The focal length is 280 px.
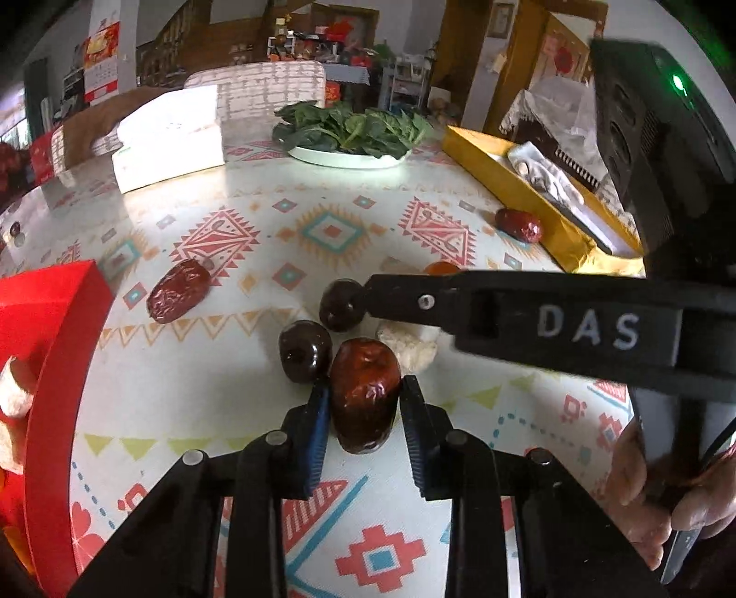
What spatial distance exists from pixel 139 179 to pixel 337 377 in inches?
12.77

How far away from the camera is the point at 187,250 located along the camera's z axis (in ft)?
0.575

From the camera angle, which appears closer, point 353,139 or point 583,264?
point 583,264

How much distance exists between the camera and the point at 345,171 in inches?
11.12

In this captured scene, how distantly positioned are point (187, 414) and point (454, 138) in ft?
1.466

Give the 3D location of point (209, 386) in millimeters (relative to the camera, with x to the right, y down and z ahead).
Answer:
(-77, 37, 119)

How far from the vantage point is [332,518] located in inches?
3.63

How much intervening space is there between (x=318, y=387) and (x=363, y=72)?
9.290 ft

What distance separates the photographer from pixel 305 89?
0.602 m

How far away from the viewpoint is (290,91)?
589 millimetres

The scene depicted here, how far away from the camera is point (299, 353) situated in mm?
118

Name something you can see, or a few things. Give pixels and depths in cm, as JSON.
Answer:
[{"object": "patterned tablecloth", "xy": [230, 368], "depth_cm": 12.8}, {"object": "red date", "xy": [365, 393], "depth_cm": 10.0}]

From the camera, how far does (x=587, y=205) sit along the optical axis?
34.1 cm

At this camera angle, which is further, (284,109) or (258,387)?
(284,109)

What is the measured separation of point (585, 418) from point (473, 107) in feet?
10.237

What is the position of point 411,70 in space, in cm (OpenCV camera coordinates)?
(56.7, -303.5, 259.9)

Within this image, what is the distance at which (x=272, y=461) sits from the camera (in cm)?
6.7
